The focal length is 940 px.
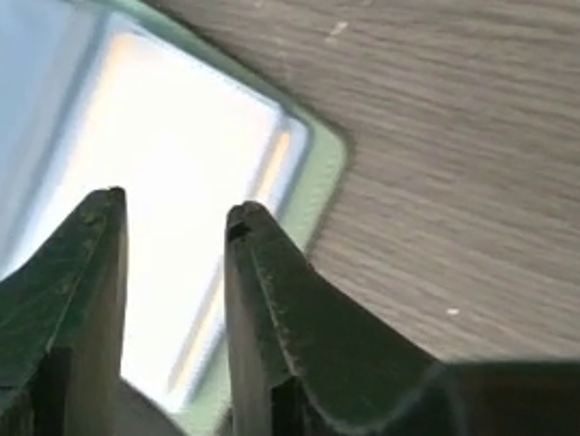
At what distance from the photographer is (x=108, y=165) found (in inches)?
10.57

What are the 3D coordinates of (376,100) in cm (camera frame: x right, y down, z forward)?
(2.0, -2.9, 22.6)

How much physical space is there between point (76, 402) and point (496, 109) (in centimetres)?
14.2

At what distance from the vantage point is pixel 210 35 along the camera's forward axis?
0.26 metres

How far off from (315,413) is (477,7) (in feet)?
0.51

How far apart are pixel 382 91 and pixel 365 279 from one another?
1.88 inches

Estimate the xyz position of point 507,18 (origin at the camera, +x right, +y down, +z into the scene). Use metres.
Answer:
(0.046, -0.043, 0.201)

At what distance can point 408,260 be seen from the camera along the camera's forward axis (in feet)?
0.76

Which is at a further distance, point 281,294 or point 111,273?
point 111,273

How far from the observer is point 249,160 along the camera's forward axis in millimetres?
242

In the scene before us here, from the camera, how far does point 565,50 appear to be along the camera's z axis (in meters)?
0.20

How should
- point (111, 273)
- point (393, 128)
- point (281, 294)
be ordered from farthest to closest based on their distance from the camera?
point (393, 128), point (111, 273), point (281, 294)

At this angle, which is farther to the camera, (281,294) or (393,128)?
(393,128)

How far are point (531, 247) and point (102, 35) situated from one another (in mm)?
128

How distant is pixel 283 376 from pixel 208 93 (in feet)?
0.57

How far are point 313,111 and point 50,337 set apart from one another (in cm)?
15.7

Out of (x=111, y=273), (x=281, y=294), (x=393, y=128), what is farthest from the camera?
(x=393, y=128)

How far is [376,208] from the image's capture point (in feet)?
0.77

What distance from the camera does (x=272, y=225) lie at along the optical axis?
0.429ft

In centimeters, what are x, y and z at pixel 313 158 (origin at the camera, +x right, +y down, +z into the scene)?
(0.5, -1.5, 23.7)

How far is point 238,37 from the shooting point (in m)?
0.25

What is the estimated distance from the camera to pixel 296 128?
0.23 meters
